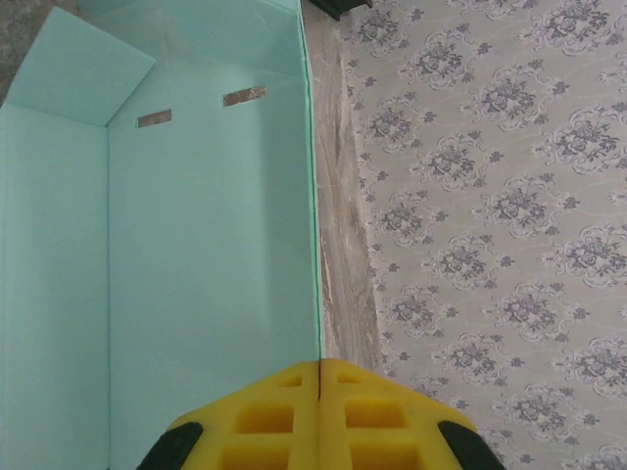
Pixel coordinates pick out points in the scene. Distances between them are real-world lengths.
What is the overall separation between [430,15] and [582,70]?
16.6 cm

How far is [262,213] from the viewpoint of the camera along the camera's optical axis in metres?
0.147

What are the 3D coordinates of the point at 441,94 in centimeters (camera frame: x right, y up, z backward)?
(14.3, 15.9, -43.0)

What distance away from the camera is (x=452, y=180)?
1.434 ft

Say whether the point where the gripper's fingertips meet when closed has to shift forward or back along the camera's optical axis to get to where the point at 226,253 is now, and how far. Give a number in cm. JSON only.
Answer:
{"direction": "forward", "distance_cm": 5.8}

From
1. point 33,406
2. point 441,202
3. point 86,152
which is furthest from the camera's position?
point 441,202

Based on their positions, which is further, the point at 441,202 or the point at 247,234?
the point at 441,202

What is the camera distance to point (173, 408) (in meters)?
0.150

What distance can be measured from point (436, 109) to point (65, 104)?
1.248 ft

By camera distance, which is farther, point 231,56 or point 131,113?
point 131,113

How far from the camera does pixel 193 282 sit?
0.155 metres

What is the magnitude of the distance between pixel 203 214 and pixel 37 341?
0.077 meters

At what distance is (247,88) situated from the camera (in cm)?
14.5

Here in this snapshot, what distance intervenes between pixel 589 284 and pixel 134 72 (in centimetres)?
43.8

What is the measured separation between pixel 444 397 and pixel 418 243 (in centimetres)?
19.6

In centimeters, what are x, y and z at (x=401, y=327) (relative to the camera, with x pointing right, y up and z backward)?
(11.0, -11.7, -48.7)

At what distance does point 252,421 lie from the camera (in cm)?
7.2

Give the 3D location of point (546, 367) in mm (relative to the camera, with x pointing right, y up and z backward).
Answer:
(253, -145, -415)

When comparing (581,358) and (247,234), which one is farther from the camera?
(581,358)

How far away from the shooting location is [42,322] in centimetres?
14.4

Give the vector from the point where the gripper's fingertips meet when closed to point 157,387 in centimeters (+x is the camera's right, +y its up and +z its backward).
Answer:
(-6.5, -2.6, -6.1)

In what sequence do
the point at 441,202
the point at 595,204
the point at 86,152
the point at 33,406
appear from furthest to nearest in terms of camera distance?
the point at 441,202 → the point at 595,204 → the point at 86,152 → the point at 33,406

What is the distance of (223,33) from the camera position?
0.141 metres

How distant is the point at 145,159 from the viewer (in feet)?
0.541

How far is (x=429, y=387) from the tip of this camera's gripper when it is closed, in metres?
0.441

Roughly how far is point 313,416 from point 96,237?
0.462ft

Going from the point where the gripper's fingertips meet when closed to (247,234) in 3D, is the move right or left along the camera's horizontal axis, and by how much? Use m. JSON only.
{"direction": "left", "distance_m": 0.027}
